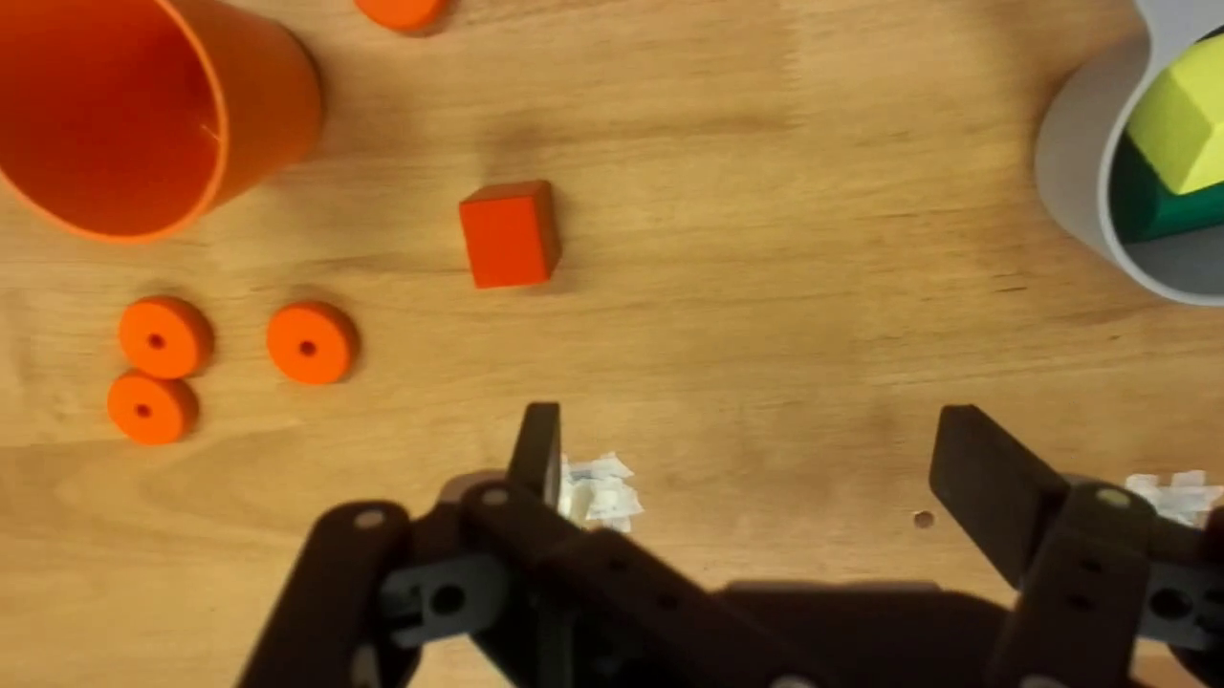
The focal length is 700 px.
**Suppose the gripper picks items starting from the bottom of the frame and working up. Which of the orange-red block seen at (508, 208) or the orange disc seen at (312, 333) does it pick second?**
the orange-red block

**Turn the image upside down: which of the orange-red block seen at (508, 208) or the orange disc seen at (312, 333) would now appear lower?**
the orange-red block

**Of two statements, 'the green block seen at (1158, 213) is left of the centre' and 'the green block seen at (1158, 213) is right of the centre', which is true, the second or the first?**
the second

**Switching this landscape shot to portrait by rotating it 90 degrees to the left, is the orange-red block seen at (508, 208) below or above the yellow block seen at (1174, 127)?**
below

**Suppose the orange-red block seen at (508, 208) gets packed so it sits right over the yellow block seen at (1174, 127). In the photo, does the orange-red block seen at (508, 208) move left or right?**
right

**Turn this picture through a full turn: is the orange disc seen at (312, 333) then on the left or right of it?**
left

